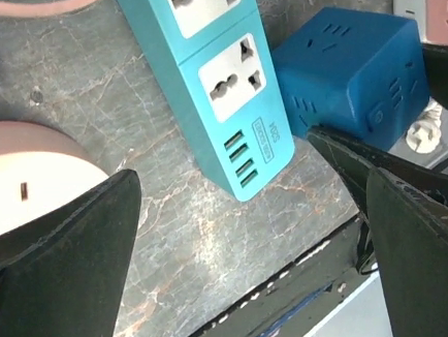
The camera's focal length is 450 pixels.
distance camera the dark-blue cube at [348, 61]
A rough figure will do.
21 centimeters

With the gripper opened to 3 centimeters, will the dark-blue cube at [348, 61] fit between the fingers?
No

